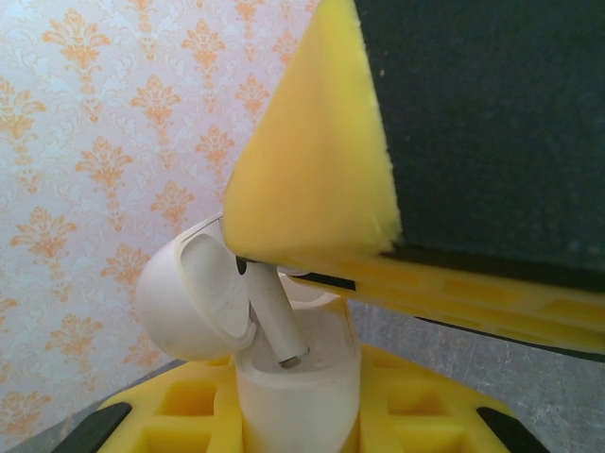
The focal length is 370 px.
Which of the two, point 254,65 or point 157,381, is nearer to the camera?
point 157,381

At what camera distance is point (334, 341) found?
0.212 ft

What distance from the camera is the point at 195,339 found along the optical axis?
0.055m

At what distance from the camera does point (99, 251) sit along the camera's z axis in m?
0.423

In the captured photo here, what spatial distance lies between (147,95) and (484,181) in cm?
45.9

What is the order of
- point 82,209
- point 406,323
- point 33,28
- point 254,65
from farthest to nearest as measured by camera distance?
point 406,323
point 254,65
point 82,209
point 33,28

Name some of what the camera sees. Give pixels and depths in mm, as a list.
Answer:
- white charging case (301, 397): 53 mm

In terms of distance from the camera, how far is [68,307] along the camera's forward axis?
411 millimetres

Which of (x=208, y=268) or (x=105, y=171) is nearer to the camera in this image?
(x=208, y=268)

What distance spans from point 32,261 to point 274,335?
416mm

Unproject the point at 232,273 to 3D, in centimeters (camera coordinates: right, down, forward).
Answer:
(-1.2, 0.9, 7.0)

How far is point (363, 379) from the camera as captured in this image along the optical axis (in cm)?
6.9

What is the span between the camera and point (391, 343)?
1.755 feet

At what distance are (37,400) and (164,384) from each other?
1.513 ft

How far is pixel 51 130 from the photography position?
36.6 centimetres

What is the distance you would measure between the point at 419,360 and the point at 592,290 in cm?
52.1

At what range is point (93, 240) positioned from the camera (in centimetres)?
41.5

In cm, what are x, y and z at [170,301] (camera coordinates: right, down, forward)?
(-1.8, 1.1, 5.3)
